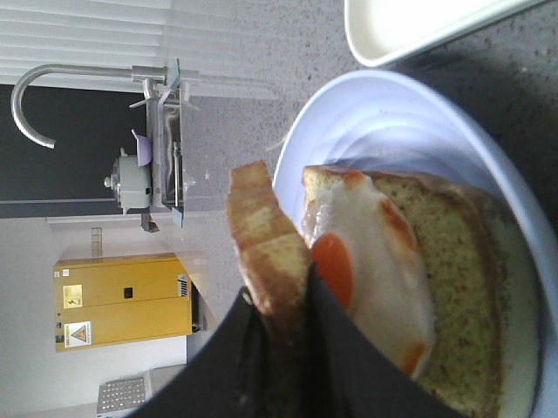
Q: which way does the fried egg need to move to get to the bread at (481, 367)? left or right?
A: right
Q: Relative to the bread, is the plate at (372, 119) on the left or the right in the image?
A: left
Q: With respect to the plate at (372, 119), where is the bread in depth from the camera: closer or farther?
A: closer
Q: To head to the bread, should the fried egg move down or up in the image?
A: down
